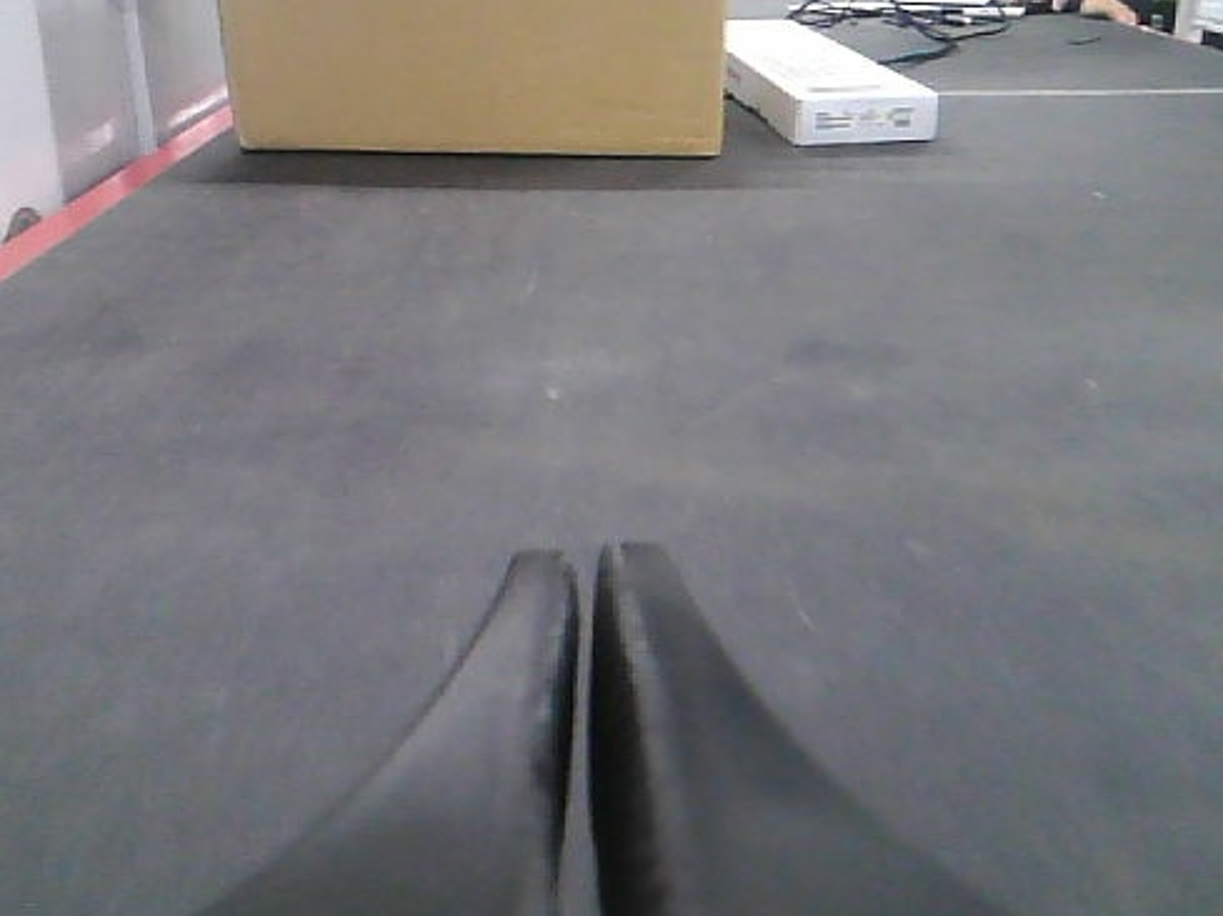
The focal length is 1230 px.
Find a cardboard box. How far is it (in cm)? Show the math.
Position in the image: (428, 11)
Edges: (221, 13), (724, 13)
Size in pixels = 724 - 221 = 503 px
Actual size: about 44.5 cm
Depth = focal length * actual size / size in pixels = 1230 * 44.5 / 503 = 108.8 cm
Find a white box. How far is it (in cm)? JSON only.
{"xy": [816, 88], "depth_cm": 120.7}
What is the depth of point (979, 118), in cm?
129.8
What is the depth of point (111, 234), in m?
0.909
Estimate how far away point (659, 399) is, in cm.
62.4
